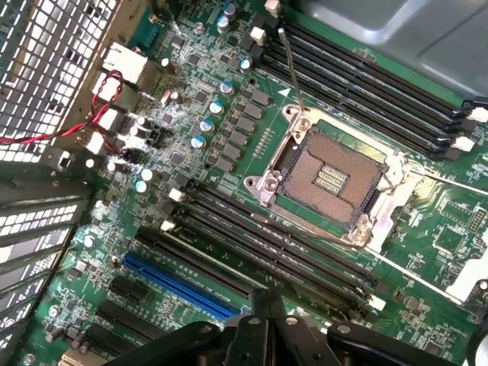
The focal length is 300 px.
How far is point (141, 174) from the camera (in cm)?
20.7
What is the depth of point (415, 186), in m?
0.194
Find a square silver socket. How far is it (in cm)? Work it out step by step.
Pixel: (329, 176)
Edges: (305, 229), (359, 130)
Apparent span = √((359 - 305)² + (229 - 130)²) = 113 px
True span ≈ 7.8 cm
Distance from the camera = focal length · true span / apparent span = 300 · 7.8 / 113 = 20.7 cm
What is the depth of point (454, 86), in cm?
19.8
